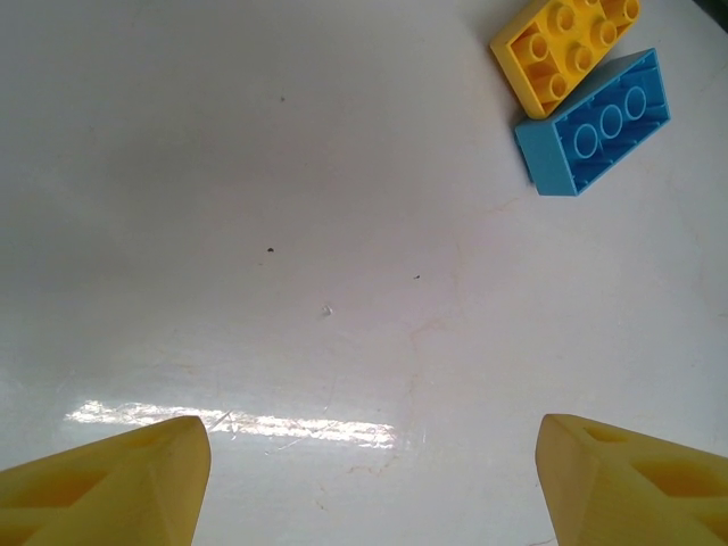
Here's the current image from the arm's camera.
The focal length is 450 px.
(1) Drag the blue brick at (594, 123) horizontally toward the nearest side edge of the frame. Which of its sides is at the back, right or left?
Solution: Left
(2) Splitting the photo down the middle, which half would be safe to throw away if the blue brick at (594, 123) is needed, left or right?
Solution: Left
